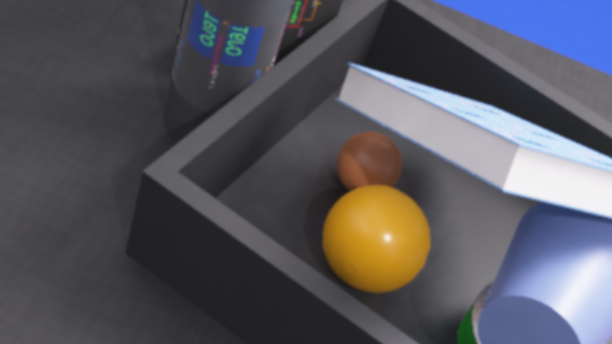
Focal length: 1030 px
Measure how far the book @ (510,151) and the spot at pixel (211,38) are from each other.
207 millimetres
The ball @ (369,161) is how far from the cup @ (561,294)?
177 millimetres
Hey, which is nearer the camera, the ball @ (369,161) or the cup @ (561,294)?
the cup
